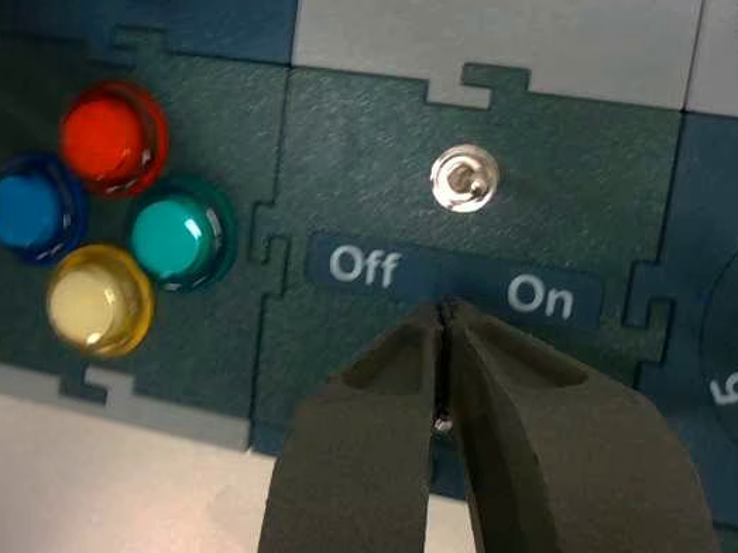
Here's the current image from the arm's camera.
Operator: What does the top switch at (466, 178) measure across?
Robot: 18mm
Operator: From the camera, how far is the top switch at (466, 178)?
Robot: 153mm
